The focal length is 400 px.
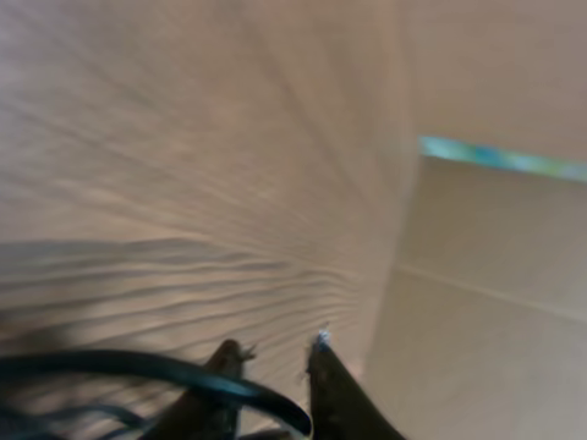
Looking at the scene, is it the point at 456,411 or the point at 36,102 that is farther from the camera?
the point at 456,411

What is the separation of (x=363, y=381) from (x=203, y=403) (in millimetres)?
702

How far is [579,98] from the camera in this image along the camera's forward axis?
0.444 meters

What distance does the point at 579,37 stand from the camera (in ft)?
1.160

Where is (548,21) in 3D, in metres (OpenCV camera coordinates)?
(0.218, -0.170, 0.344)

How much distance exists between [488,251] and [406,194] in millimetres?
171

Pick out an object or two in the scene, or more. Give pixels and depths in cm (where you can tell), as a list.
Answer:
- cable (135,362)
- cardboard wall (525,307): 64.1 cm

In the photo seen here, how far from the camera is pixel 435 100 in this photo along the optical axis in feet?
1.785

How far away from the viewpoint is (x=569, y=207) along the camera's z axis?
64.9 centimetres

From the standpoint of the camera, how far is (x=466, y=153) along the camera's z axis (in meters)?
0.707

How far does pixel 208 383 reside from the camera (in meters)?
0.069

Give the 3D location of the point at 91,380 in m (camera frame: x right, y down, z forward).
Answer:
(-0.068, 0.054, 0.130)

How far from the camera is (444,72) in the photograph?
470 millimetres

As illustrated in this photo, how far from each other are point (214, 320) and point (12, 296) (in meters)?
0.104

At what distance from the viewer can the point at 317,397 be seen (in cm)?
7.4

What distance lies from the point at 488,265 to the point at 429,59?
380 mm

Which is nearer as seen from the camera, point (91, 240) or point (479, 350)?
point (91, 240)

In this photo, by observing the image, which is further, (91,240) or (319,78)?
(319,78)
